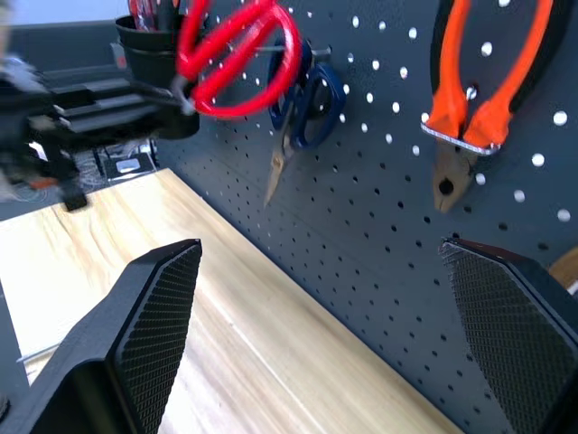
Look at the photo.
Of the two, the spot at (106, 250) and the spot at (416, 112), the farther is the spot at (106, 250).
For the spot at (171, 32) versus the spot at (464, 92), closer to the camera is the spot at (464, 92).
The spot at (464, 92) lies at a distance from the spot at (422, 344) of about 9 inches.
